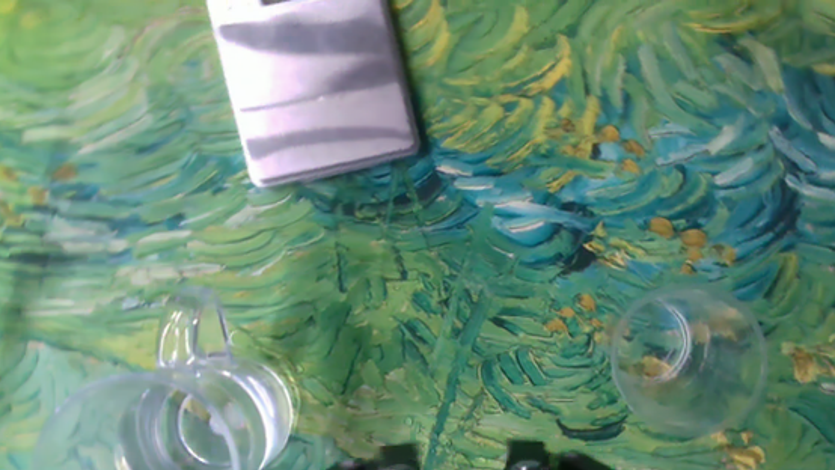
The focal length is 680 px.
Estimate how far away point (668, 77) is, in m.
0.429
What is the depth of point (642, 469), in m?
0.426
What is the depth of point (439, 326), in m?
0.426
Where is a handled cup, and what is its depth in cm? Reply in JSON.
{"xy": [269, 410], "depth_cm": 41.1}
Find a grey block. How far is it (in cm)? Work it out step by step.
Pixel: (314, 83)
Opposite edges: (229, 98), (402, 56)
Apparent size = √((402 - 229)² + (98 - 56)²) = 178 px
Physical size ≈ 10.8 cm
Depth = focal length × physical size / apparent size = 680 × 10.8 / 178 = 41.3 cm
